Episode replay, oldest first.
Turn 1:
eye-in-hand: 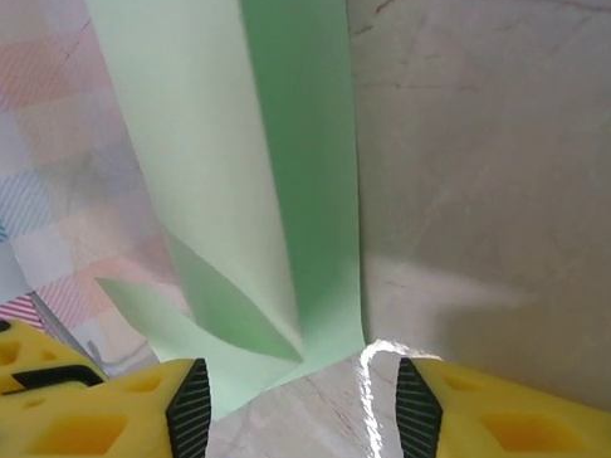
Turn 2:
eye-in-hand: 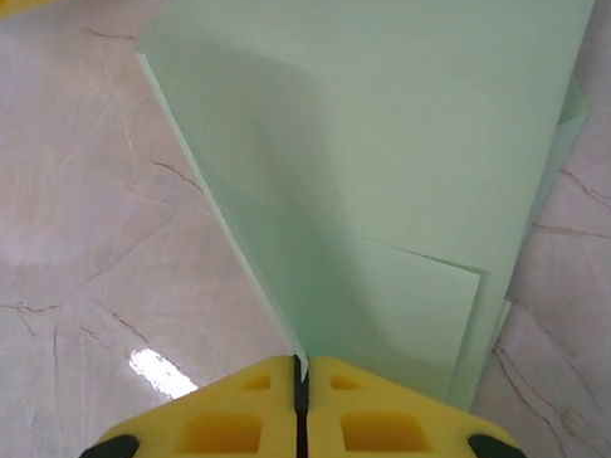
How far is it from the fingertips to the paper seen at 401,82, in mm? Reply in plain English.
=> Roughly 64 mm.
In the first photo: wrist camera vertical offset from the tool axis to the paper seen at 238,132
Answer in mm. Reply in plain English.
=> Move 40 mm up.
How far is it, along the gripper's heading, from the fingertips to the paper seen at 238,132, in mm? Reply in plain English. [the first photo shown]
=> 27 mm in the pointing direction.
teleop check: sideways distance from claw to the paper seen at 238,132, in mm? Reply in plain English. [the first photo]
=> Maybe 13 mm left.
